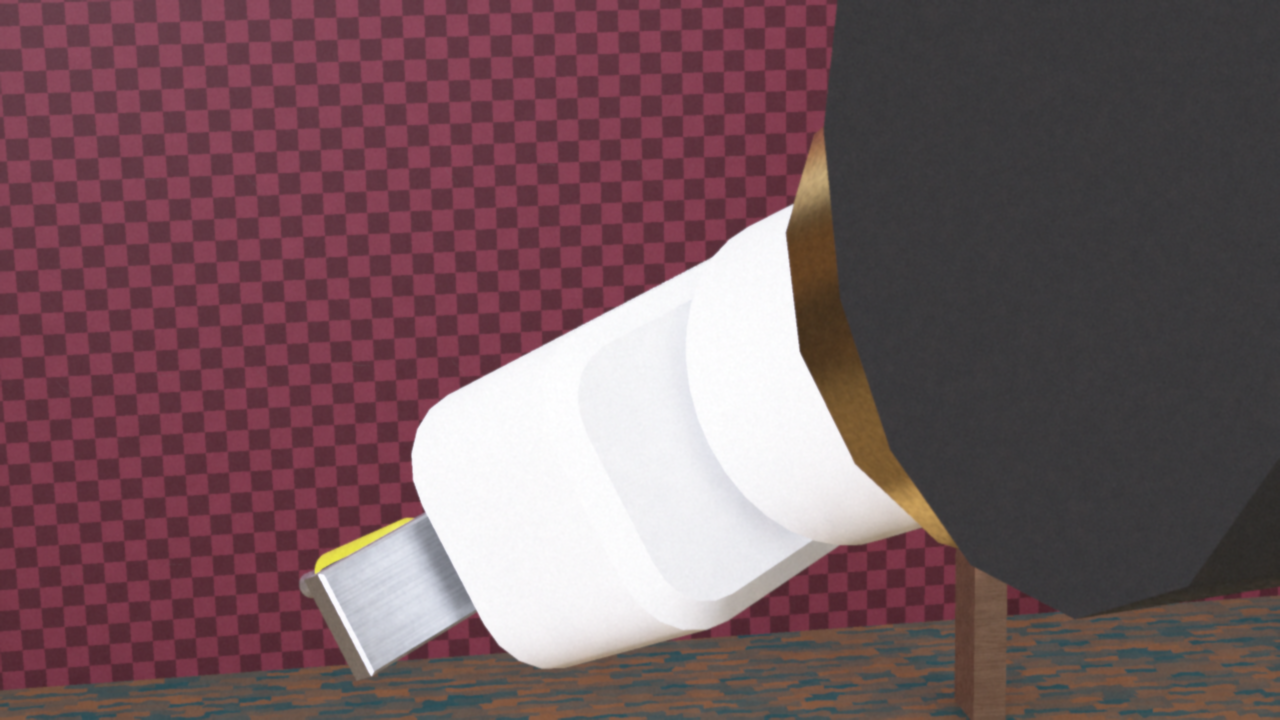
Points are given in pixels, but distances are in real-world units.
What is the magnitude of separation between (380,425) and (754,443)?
3537 millimetres

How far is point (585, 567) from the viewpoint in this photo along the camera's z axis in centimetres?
31.4

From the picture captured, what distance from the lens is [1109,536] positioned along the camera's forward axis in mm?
219

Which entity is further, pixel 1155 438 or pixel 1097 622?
pixel 1097 622

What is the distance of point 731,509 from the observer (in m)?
0.318

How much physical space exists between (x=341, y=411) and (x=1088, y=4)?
3.628 m

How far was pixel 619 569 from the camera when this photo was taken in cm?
30.9

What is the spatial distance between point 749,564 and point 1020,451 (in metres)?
0.090

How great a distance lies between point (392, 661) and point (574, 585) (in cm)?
3.5

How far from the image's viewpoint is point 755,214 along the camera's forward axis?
385.4 centimetres

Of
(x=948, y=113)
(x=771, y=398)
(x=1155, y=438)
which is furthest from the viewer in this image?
(x=771, y=398)

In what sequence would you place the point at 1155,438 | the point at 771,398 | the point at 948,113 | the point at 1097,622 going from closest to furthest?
the point at 1155,438
the point at 948,113
the point at 771,398
the point at 1097,622

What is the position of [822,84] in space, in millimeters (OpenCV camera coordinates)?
(322, -486, 3830)

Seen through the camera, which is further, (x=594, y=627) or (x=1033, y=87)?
(x=594, y=627)

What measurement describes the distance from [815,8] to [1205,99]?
3.661 m

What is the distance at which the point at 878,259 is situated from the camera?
260mm

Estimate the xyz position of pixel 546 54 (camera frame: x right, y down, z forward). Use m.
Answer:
(-0.161, -0.526, 3.738)

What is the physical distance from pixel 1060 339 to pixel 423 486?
13.9cm

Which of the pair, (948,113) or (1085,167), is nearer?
(1085,167)

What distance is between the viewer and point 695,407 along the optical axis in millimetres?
316

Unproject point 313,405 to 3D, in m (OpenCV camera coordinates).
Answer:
(-0.570, 0.079, 3.785)

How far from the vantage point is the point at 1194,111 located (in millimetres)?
200

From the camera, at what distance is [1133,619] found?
404.7cm
